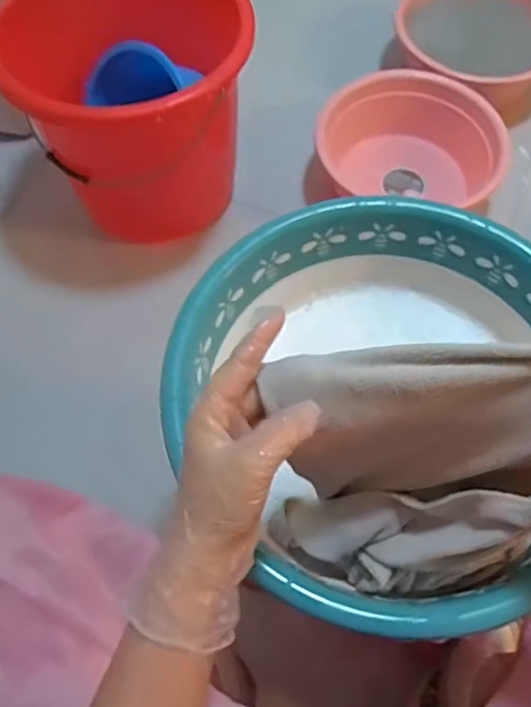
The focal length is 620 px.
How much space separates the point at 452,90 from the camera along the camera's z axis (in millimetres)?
1026

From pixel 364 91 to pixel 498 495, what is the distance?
821 millimetres

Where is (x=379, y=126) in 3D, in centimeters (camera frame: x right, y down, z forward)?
(19.6, -38.5, 106.3)

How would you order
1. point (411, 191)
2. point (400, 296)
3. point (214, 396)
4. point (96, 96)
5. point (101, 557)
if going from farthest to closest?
1. point (411, 191)
2. point (96, 96)
3. point (400, 296)
4. point (101, 557)
5. point (214, 396)

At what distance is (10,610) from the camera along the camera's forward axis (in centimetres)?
38.2

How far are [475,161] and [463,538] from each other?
2.645ft

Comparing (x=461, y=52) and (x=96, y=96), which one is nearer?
(x=96, y=96)

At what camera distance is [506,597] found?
415mm

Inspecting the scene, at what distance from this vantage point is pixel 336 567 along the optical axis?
47.8cm

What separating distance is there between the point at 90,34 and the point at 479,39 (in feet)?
2.268

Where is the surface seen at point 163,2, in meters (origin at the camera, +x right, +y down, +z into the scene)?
(-0.144, -0.503, 0.919)

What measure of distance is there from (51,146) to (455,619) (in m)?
0.770

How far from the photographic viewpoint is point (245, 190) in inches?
82.28

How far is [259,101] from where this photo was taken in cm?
197.5

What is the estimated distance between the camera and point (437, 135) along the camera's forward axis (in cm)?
105.0

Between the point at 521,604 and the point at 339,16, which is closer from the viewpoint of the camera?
the point at 521,604

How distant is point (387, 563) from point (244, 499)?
0.573ft

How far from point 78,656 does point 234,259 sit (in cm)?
32.8

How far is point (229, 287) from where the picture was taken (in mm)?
550

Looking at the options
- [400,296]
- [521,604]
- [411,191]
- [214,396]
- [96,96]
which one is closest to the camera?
[214,396]

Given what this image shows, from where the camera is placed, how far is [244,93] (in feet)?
6.448

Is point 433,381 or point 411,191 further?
point 411,191

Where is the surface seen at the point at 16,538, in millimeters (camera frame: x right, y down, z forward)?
(-172, 128, 430)
